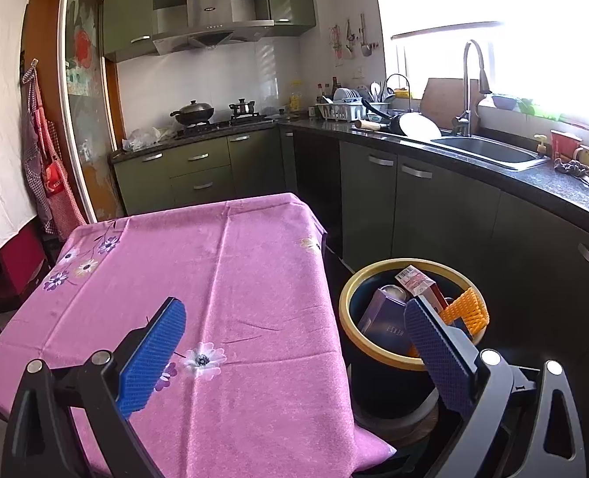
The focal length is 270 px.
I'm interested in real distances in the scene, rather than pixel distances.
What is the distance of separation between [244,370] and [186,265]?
9.38 inches

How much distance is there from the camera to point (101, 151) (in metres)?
1.391

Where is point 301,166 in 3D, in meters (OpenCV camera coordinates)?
(0.044, -0.457, 1.668)

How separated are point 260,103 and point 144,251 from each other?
2.131m

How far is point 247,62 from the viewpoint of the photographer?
2010mm

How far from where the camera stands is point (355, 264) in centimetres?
131.3

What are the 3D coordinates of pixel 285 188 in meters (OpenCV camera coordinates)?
(-0.071, -0.401, 2.104)

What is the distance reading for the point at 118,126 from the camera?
173.5 centimetres

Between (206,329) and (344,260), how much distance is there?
3.924 feet

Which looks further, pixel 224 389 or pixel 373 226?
pixel 373 226

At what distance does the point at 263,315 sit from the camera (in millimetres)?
315

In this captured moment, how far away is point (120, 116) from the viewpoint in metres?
1.771

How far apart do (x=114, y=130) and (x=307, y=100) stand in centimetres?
167.7

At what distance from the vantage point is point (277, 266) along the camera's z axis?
1.323 feet

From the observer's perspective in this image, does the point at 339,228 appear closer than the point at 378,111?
No

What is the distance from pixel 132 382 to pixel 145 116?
244.8cm

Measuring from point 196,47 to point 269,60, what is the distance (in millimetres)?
677

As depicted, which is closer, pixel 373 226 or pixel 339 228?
pixel 373 226

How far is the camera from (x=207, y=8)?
144.4cm

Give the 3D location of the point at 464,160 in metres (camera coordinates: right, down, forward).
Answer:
(0.434, -0.193, 0.567)

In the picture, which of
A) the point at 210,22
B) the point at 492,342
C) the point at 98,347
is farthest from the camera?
the point at 210,22

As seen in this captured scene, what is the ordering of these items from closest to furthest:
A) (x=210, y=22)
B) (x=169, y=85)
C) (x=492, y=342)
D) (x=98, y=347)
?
(x=98, y=347), (x=492, y=342), (x=210, y=22), (x=169, y=85)

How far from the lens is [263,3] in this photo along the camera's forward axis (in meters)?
1.594
